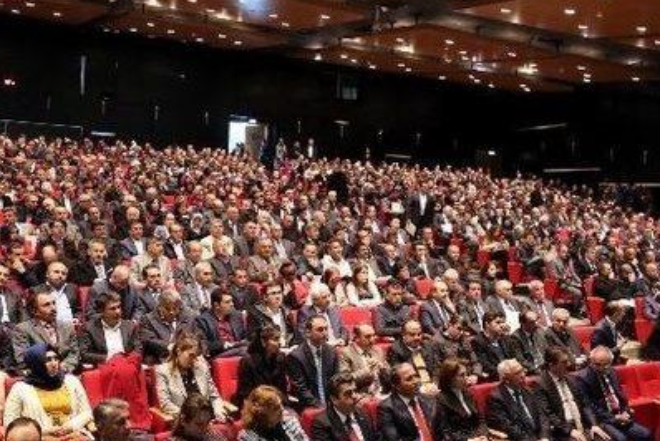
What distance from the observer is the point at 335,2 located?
47.2 feet

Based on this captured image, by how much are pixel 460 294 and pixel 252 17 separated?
35.7 ft

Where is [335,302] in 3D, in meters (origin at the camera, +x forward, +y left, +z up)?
(8.31, -0.06, -0.87)

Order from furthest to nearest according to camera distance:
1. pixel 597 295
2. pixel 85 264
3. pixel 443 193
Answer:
pixel 443 193, pixel 597 295, pixel 85 264

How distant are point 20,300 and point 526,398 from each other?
163 inches

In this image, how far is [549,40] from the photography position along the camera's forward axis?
648 inches

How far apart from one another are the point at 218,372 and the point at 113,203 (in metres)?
6.51

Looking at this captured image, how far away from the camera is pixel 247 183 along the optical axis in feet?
49.8

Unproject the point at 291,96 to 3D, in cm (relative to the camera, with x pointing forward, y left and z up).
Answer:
(2480, 119, 382)

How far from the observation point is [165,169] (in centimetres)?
1573

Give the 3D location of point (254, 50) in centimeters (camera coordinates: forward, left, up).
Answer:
(2297, 213, 485)

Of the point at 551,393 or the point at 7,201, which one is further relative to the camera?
the point at 7,201

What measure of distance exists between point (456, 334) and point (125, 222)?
4983 mm

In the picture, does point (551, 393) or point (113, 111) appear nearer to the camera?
point (551, 393)

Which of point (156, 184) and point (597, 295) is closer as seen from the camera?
point (597, 295)

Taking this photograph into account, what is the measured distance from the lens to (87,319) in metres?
6.69

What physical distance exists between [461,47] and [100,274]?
39.0 ft

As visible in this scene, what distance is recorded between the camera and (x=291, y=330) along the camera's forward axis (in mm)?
6913

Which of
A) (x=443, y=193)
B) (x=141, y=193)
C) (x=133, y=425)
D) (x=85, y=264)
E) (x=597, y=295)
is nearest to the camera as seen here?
(x=133, y=425)

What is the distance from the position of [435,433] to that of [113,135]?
1905 cm

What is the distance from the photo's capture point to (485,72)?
21490 mm

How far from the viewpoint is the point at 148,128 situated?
23030 mm

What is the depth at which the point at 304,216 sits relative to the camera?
12213mm
